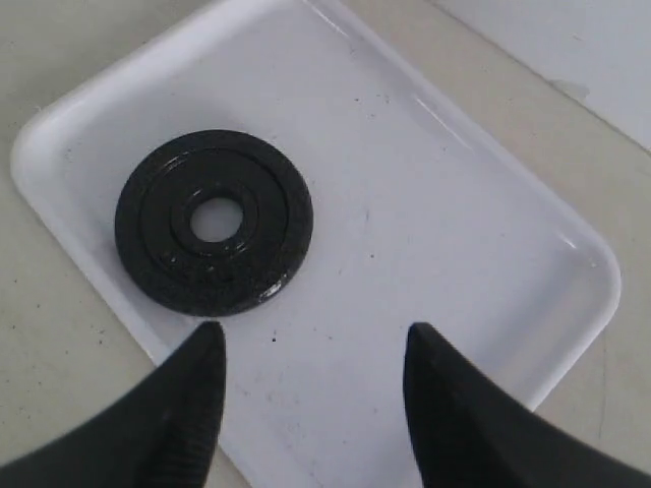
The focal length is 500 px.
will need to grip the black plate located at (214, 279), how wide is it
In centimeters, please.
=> 9.3
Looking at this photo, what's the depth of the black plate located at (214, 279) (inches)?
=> 9.1
